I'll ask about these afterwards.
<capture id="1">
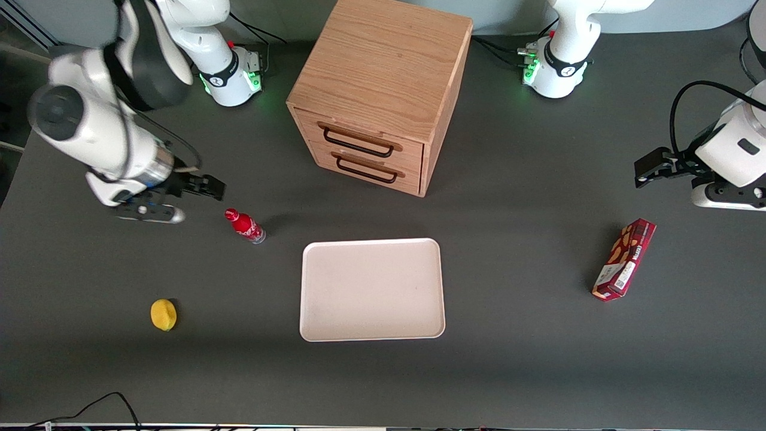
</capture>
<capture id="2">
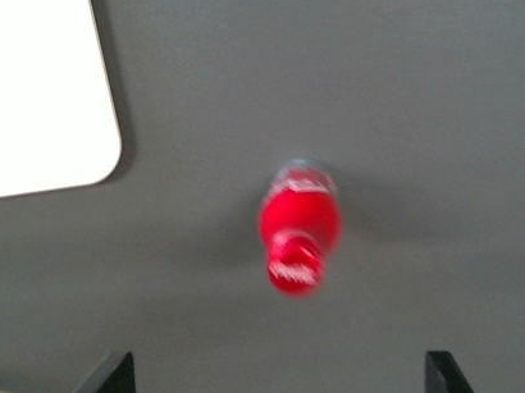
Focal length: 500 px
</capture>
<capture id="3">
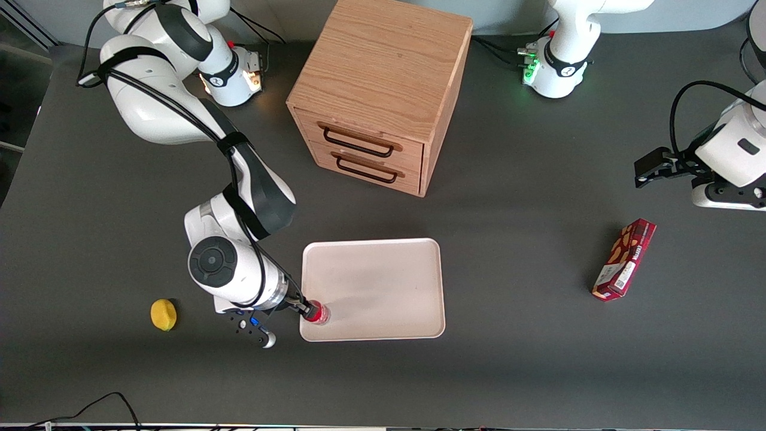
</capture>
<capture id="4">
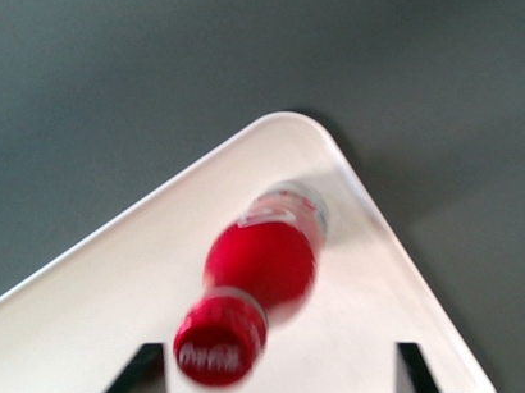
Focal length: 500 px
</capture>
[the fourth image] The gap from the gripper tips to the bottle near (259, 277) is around 44 millimetres.
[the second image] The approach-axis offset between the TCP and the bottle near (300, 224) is 120 millimetres.
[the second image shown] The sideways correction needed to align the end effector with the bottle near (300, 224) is 6 millimetres to the right.
